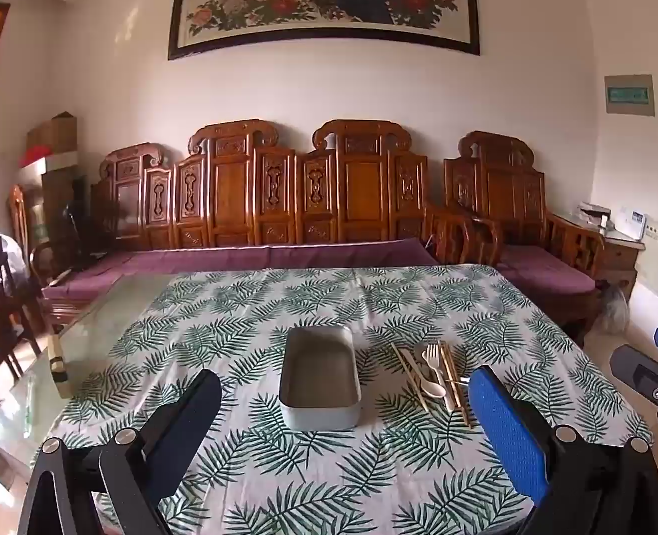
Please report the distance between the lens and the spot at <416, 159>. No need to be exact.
152 cm.
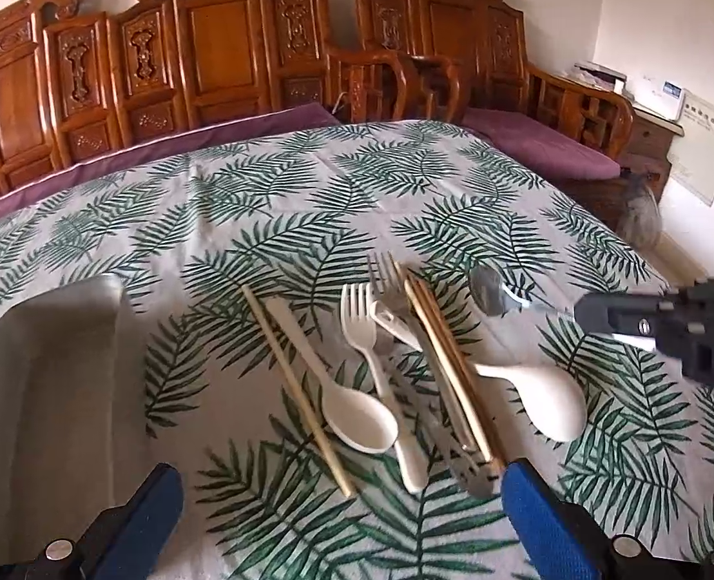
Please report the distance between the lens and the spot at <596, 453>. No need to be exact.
21 cm.
